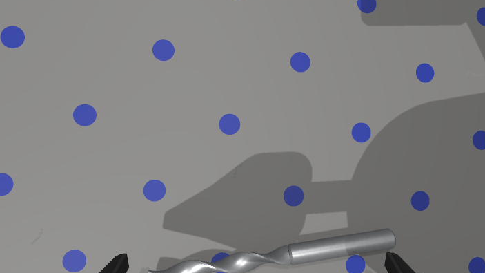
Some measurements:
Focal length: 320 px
1. Is the surface at [21, 133] to the gripper's left or to its right?
[A] left
[B] right
A
2. How far ahead along the tool axis is the surface at [21, 133] from the TCP?
[A] 2.9 cm
[B] 1.0 cm
[C] 1.7 cm
[D] 4.9 cm
A
3. How far is the drill bit located at [280, 256] in front of your fingers, counting only the gripper's forward direction?
1.4 cm
